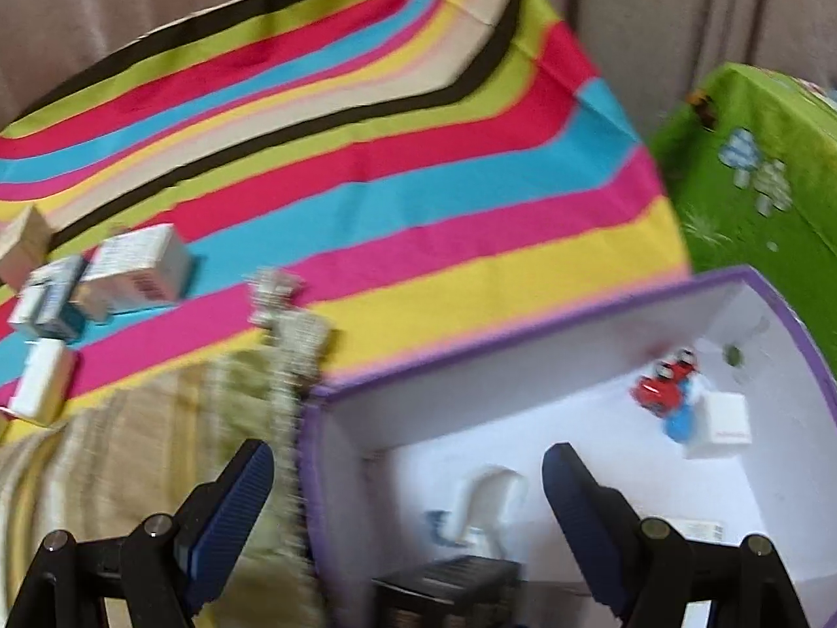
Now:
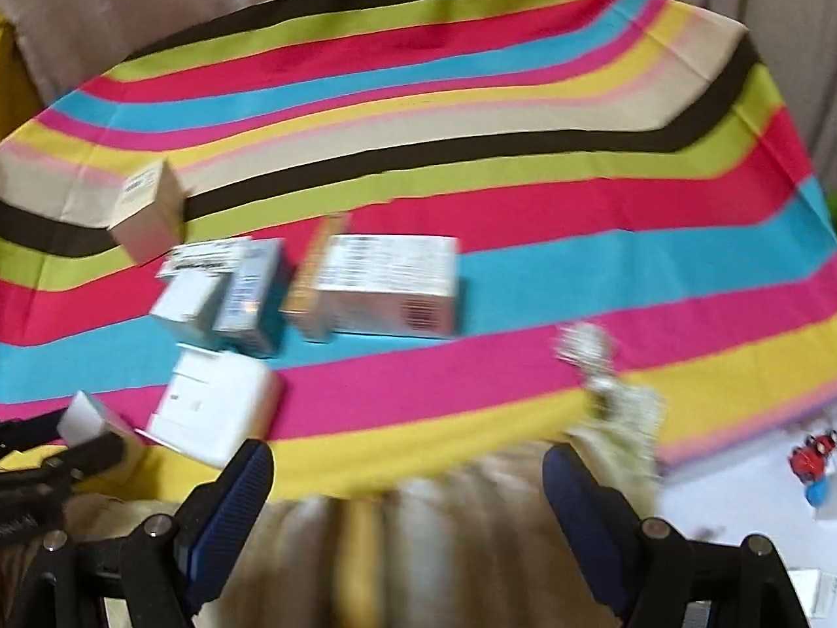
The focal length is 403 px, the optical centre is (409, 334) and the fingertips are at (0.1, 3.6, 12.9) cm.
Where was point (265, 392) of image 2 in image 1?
[59, 363]
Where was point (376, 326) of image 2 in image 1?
[131, 303]
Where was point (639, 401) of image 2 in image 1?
[284, 324]
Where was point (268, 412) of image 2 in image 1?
[64, 379]
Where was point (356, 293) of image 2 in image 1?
[103, 278]
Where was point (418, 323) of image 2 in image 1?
[150, 294]
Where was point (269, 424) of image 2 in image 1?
[66, 388]
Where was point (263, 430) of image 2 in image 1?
[61, 393]
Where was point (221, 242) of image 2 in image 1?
[56, 262]
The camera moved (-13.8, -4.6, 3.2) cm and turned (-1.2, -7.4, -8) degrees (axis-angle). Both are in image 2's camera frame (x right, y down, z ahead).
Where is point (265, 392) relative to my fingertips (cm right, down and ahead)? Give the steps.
In image 1: (59, 363)
Lens distortion: too large to triangulate
Estimated depth ≈ 19.2 cm
Right of the camera ≈ -7.2 cm
Down from the camera ≈ 2.9 cm
From the fingertips = (right, down, depth) - fingertips = (-7.2, 2.9, 19.2) - (0.1, 3.6, 12.9) = (-7.3, -0.7, 6.3) cm
Between the fingers? no
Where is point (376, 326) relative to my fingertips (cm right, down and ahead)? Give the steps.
In image 1: (131, 303)
Lens distortion: too large to triangulate
Estimated depth ≈ 21.7 cm
Right of the camera = (x - centre x) × depth / focal length = (376 - 409) × 21.7 / 403 = -1.8 cm
Down from the camera = (y - centre y) × depth / focal length = (326 - 334) × 21.7 / 403 = -0.4 cm
From the fingertips = (right, down, depth) - fingertips = (-1.8, -0.4, 21.7) - (0.1, 3.6, 12.9) = (-1.9, -4.0, 8.8) cm
Between the fingers? no
